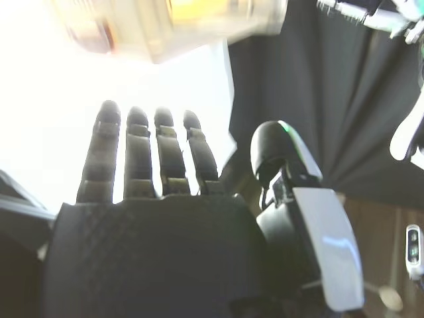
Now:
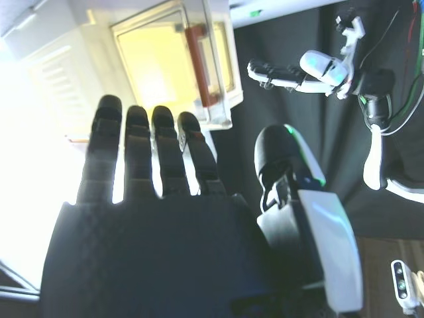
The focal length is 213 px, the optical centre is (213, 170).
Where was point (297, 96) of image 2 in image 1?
[338, 32]
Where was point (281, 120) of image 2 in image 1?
[313, 60]
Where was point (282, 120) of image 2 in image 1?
[315, 60]
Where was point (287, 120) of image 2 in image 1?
[321, 61]
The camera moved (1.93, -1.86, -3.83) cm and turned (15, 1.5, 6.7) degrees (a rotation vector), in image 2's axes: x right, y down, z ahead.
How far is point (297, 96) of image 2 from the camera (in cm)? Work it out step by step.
Same point in image 1: (338, 32)
Lens distortion: too large to triangulate
Depth ≈ 72.7 cm
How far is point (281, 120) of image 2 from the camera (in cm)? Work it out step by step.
Same point in image 1: (313, 60)
Lens distortion: too large to triangulate
Depth ≈ 78.6 cm
